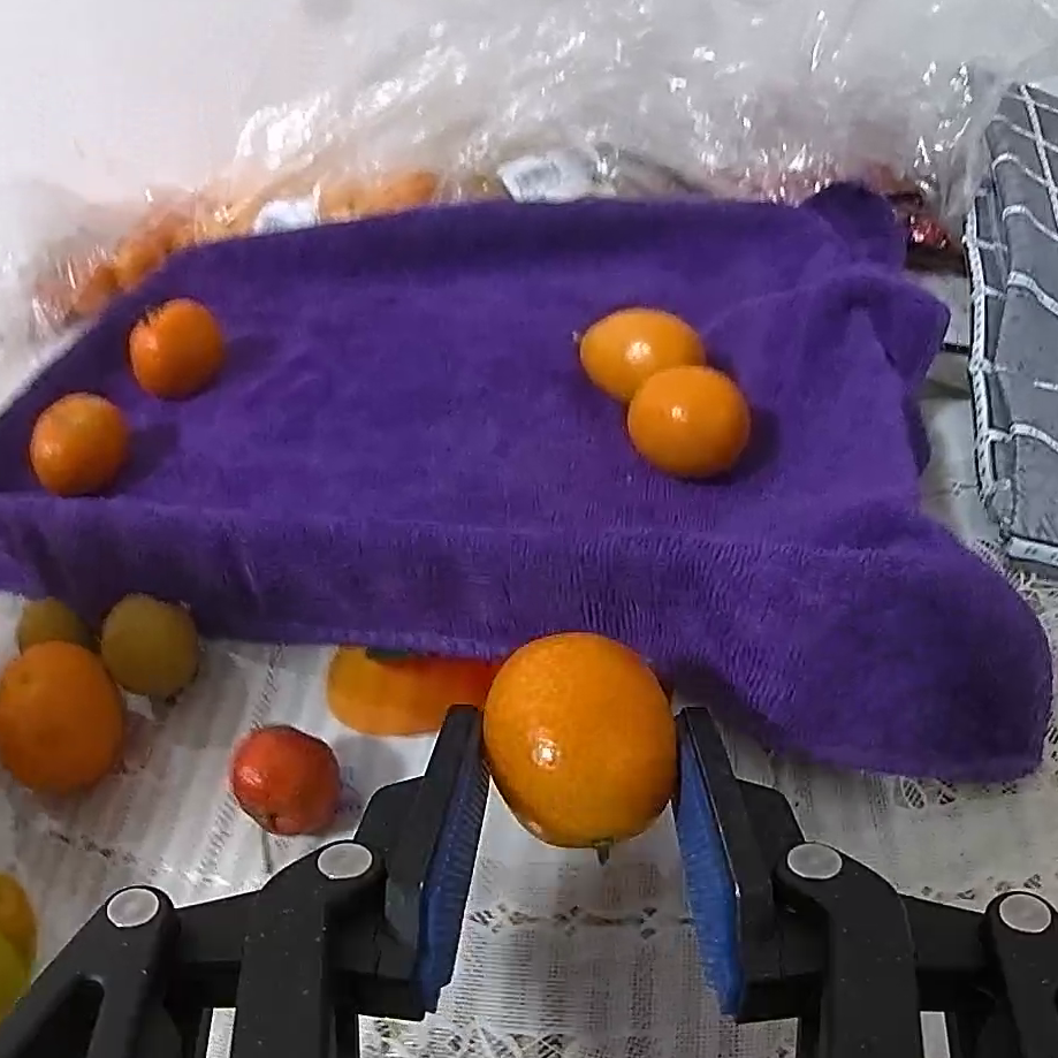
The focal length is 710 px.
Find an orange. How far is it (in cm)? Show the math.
Pixel: (575, 716)
Opposite edges: (496, 782), (665, 697)
Size in pixels = sqrt((665 - 496)^2 + (782 - 697)^2) = 189 px
True size ≈ 2.9 cm
Depth = focal length * true size / size in pixels = 710 * 2.9 / 189 = 10.9 cm
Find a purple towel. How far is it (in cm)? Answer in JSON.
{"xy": [402, 462], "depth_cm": 21.6}
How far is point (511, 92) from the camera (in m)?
0.34
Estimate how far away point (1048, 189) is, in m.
0.23
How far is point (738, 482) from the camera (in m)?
0.19
